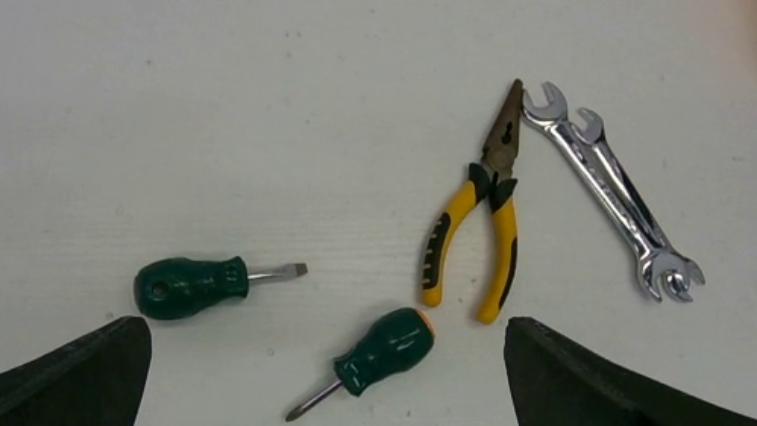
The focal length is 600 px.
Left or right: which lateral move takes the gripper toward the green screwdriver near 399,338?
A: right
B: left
A
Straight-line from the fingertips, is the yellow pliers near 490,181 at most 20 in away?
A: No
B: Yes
B
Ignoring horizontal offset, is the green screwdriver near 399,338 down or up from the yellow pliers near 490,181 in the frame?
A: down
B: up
A
